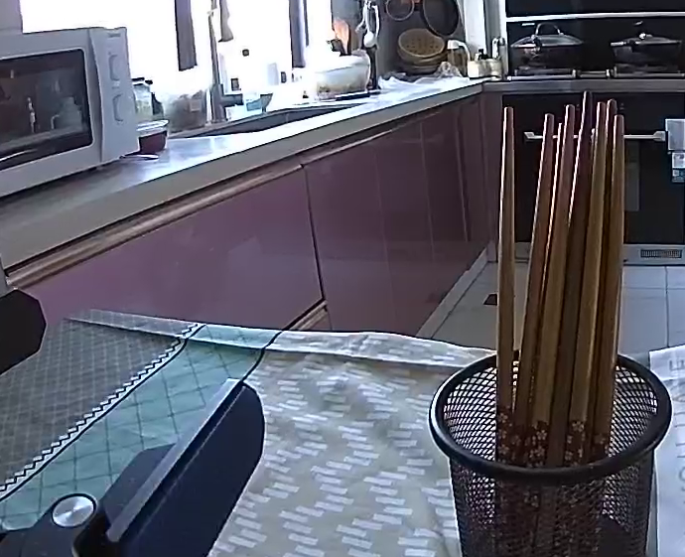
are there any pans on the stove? yes, there are.
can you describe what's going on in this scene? this is a kitchen seen from over a table covered with patterned cloths, with a mesh cup of wooden chopsticks up close. behind it there's a long counter with glossy purplish cabinets and a white appliance with a dark door on the left. pans sit on a stove in the back, and bright light comes in through the windows.
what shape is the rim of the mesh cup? it's round.
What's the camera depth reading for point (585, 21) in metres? 2.257
